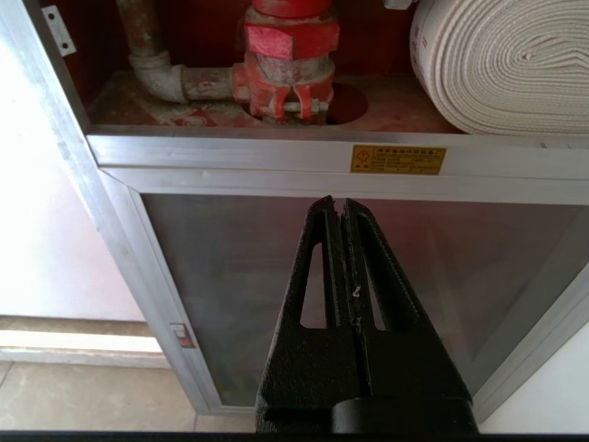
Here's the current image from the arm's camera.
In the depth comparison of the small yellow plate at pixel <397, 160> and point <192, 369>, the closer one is the small yellow plate at pixel <397, 160>.
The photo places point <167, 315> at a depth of 64.8 cm.
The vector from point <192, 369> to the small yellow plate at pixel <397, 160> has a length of 61.0 cm.
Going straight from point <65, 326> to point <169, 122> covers 93.3 cm.
